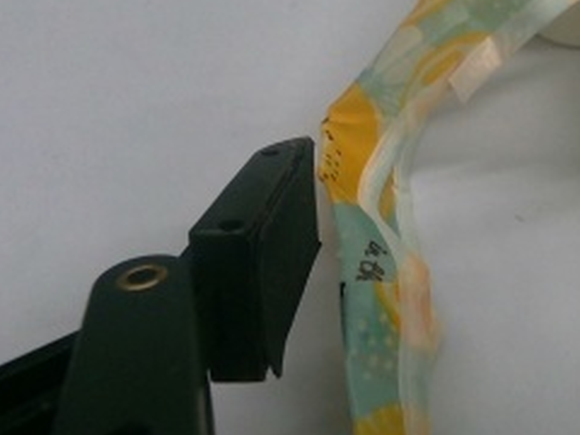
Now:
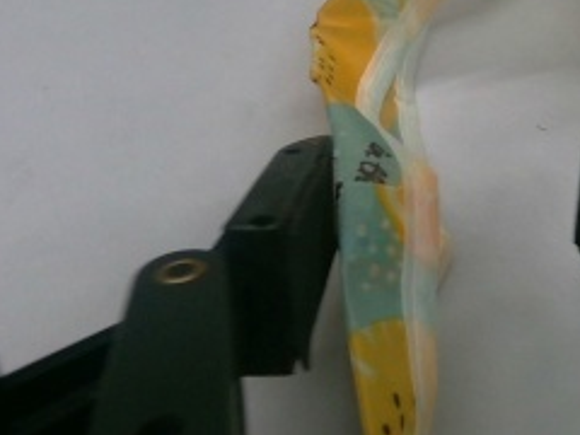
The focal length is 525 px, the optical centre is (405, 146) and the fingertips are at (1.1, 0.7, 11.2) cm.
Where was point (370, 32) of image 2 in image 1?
[374, 128]
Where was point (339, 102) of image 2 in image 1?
[343, 202]
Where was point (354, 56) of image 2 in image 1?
[358, 149]
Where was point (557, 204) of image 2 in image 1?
[534, 290]
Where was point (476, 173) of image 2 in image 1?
[463, 259]
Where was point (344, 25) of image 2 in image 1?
[351, 121]
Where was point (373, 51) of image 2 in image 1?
[375, 145]
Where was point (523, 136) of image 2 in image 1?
[504, 226]
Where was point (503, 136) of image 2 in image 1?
[488, 225]
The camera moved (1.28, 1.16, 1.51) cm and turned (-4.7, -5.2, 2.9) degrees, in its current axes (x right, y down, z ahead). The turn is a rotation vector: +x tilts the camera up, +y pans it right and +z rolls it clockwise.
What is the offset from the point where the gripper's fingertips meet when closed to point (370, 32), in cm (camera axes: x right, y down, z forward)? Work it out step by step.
Same point in image 1: (374, 128)
Lens distortion: small
Corrected for the turn = (374, 128) rotated by (4.7, 5.2, -2.9) degrees = (420, 85)
Parallax in y = 85 - 32 = 53 px
Pixels from centre = 85 - 146 = -61 px
Depth = (focal length * move down - pixels from centre * move ahead) / parallax = (525 * 1.16 - (-61) * 1.51) / 53 = (609 - (-92.11)) / 53 = 701.11 / 53 = 13.2 cm
Right of the camera = (x - centre x) * depth / focal length = (370 - 405) * 13.2 / 525 = -0.9 cm
Down from the camera = (y - centre y) * depth / focal length = (32 - 146) * 13.2 / 525 = -2.9 cm
From the fingertips = (right, down, depth) - fingertips = (-0.9, -2.9, 13.2) - (1.1, 0.7, 11.2) = (-2.0, -3.6, 2.0) cm
Between the fingers? no
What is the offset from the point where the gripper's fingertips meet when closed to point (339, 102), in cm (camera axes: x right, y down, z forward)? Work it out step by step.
Same point in image 1: (343, 202)
Lens distortion: small
Corrected for the turn = (343, 202) rotated by (4.7, 5.2, -2.9) degrees = (393, 160)
Parallax in y = 160 - 102 = 58 px
Pixels from centre = 160 - 146 = 14 px
Depth = (focal length * move down - pixels from centre * move ahead) / parallax = (525 * 1.16 - 14 * 1.51) / 58 = (609 - 21.14) / 58 = 587.86 / 58 = 10.1 cm
Right of the camera = (x - centre x) * depth / focal length = (339 - 405) * 10.1 / 525 = -1.3 cm
Down from the camera = (y - centre y) * depth / focal length = (102 - 146) * 10.1 / 525 = -0.8 cm
From the fingertips = (right, down, depth) - fingertips = (-1.3, -0.8, 10.1) - (1.1, 0.7, 11.2) = (-2.4, -1.5, -1.1) cm
Between the fingers? maybe
